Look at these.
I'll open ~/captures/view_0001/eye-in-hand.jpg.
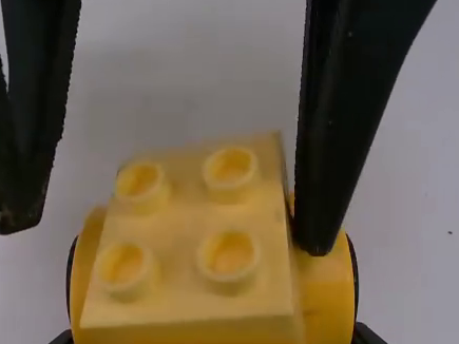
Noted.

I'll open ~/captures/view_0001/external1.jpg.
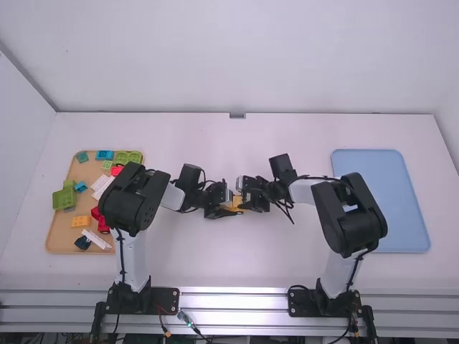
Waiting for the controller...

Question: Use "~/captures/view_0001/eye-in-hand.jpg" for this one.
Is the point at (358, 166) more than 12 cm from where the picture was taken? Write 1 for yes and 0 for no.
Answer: 0

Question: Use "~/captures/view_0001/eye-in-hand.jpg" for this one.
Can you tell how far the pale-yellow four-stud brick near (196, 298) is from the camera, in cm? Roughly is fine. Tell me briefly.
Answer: About 6 cm from the camera.

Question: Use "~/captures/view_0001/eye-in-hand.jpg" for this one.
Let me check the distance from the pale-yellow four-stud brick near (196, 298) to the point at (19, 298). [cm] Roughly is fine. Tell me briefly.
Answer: Looks like 7 cm.

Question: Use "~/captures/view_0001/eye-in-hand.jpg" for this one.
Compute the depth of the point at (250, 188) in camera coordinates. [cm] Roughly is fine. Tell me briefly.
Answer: 7 cm, roughly.

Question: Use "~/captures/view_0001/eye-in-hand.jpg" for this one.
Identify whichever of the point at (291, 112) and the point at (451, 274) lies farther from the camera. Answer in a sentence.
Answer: The point at (291, 112) is the more distant one.

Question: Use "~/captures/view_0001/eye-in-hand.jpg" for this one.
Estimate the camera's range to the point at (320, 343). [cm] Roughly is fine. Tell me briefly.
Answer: Looks like 8 cm.

